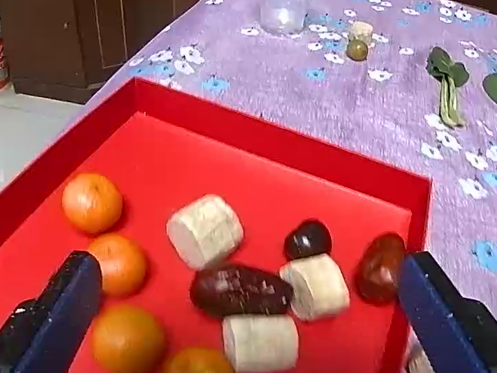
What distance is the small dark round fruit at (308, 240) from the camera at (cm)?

23.2 centimetres

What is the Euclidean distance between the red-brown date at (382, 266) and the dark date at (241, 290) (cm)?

7.9 centimetres

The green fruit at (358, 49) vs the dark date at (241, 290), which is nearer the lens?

the dark date

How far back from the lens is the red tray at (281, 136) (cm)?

29.3 centimetres

